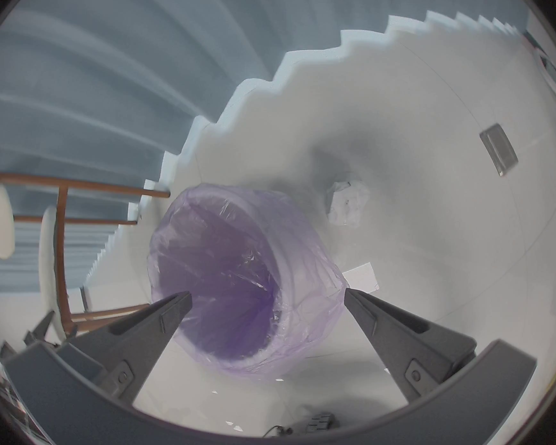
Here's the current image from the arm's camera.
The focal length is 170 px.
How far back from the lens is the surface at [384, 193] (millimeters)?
315 millimeters

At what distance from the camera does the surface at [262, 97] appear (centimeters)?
43.2 centimeters

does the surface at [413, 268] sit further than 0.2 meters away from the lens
Yes

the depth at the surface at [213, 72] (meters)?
0.341 meters

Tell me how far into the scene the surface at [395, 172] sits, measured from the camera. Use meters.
0.305 meters

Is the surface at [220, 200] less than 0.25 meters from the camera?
Yes

